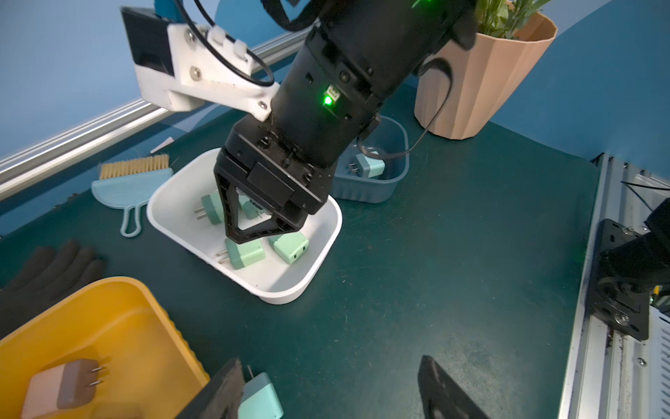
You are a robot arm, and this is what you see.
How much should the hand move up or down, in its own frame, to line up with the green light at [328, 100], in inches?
Up 3.4in
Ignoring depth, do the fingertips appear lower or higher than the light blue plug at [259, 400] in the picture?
Higher
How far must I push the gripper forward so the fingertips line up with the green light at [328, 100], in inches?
3.1in
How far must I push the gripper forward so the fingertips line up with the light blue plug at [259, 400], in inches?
2.9in
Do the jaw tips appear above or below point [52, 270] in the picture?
Below
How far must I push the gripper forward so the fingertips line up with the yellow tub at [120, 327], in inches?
5.4in
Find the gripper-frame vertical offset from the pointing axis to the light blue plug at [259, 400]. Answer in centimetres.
Down 16.5cm
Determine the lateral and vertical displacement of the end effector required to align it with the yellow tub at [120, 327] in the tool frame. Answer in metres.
Left 0.254m, then down 0.142m
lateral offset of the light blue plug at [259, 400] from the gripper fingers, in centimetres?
Left 7.2cm
